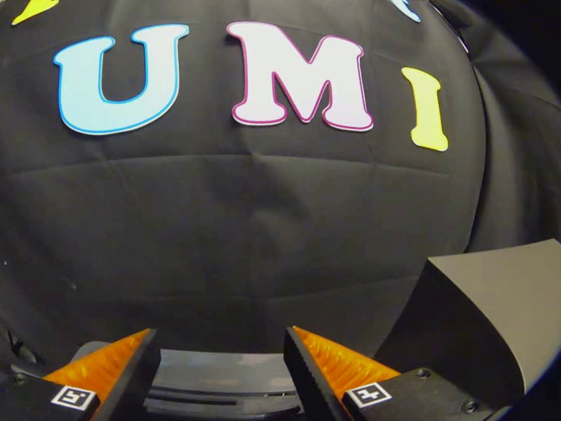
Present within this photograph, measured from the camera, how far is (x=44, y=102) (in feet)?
1.106

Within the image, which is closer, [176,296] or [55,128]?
[55,128]

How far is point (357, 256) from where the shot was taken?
0.668 meters

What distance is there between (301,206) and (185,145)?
291mm

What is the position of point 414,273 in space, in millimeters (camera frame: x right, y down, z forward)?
(468, 225, 769)

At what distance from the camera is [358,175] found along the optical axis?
0.612m

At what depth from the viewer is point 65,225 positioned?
0.427 meters

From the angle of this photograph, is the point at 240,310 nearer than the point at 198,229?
No

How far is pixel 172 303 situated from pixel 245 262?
21.9 cm

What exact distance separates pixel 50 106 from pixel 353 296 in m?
0.972

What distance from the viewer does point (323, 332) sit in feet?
2.363

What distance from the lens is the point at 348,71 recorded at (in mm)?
538

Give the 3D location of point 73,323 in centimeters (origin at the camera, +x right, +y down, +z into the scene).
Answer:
(-56.9, 36.3, 48.4)

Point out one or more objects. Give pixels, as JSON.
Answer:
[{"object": "washing machine", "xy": [217, 405]}, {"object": "grey panel", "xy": [489, 311]}]

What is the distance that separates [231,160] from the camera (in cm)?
51.3

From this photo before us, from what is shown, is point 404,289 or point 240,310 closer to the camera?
point 240,310

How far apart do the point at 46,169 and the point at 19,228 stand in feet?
0.652

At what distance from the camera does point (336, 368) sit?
0.096 m
